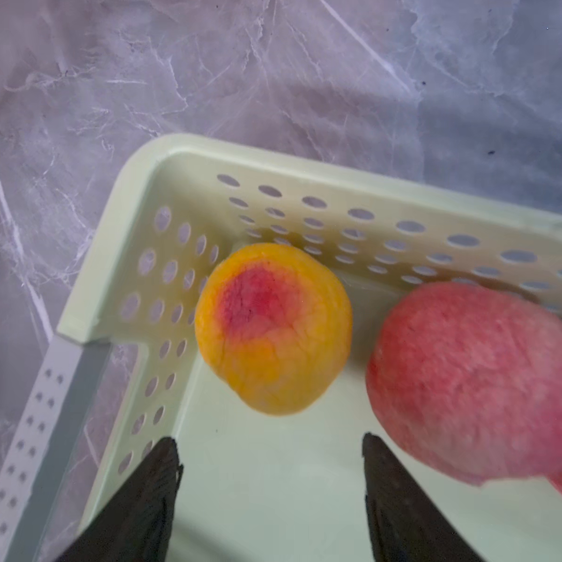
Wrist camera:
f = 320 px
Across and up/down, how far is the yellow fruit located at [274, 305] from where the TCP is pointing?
0.001 m right / 0.029 m up
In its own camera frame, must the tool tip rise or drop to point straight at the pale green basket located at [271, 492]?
Down
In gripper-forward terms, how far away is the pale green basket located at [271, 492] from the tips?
Approx. 0.028 m
